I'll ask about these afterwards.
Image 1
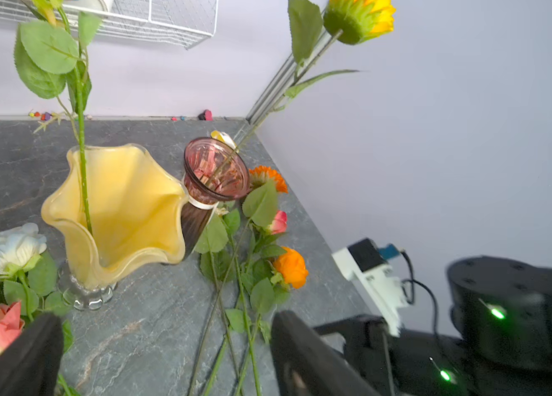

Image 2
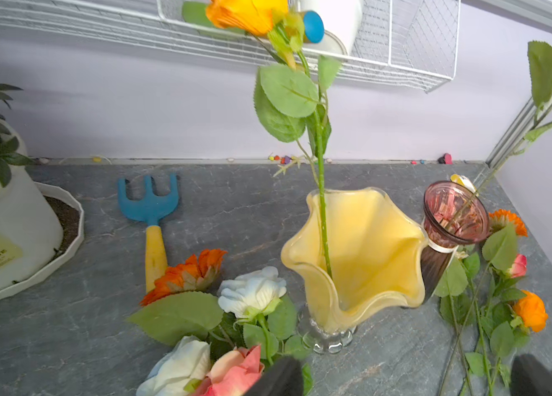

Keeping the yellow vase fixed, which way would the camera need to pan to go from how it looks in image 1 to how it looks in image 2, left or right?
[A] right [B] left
[B] left
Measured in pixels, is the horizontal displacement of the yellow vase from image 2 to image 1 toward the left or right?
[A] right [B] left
[B] left
